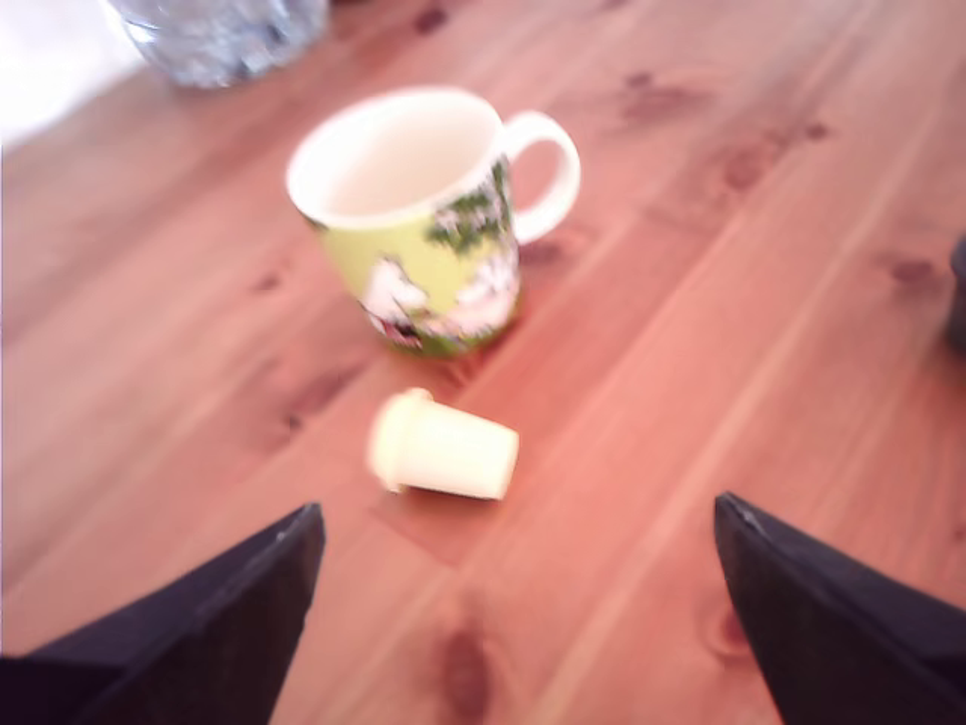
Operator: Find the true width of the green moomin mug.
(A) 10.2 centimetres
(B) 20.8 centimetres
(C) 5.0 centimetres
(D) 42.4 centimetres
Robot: A
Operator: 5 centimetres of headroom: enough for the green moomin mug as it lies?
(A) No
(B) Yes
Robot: A
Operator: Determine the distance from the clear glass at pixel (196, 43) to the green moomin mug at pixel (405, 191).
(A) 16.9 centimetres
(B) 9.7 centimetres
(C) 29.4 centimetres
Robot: C
